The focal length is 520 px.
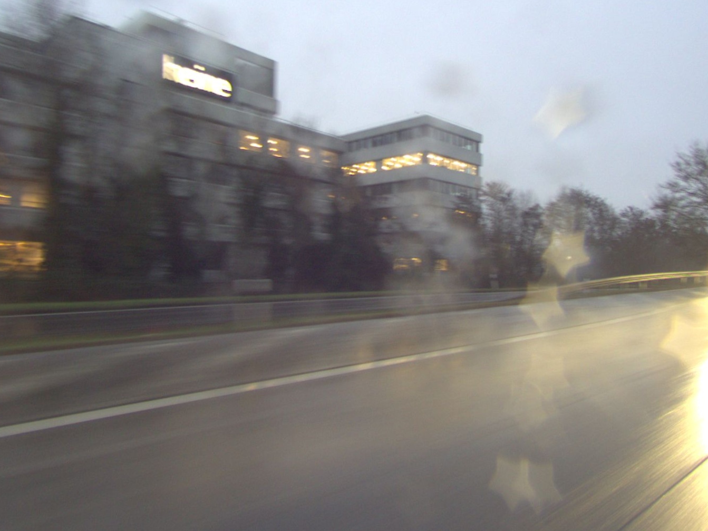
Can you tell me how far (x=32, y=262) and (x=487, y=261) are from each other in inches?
1434

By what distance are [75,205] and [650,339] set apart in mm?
30519

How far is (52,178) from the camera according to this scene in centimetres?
2521

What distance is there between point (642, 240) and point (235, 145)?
6063cm

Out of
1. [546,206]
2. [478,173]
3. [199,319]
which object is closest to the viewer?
[199,319]

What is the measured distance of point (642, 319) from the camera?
41.4ft

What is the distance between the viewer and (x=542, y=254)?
55.5 metres

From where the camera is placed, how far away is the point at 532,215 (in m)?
56.1

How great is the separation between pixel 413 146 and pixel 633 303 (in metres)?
56.2

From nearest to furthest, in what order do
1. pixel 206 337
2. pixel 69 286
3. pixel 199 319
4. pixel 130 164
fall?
pixel 206 337 < pixel 199 319 < pixel 69 286 < pixel 130 164

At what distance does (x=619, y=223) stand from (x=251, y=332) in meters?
64.2

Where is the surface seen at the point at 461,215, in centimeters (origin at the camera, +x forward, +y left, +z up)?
(4714, -957, 432)

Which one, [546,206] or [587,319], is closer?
[587,319]

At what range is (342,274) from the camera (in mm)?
35057

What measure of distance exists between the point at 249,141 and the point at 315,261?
13.8 m

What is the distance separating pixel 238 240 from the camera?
28.1m

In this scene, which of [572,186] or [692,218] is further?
[572,186]

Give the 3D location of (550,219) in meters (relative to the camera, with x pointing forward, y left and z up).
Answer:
(59.32, -21.89, 5.02)

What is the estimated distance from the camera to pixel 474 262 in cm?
4693

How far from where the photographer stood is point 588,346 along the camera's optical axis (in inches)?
341

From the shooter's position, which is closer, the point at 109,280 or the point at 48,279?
the point at 48,279

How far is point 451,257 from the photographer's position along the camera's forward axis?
46.0 metres

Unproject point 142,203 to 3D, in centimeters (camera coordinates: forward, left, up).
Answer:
(2494, 1030, 289)
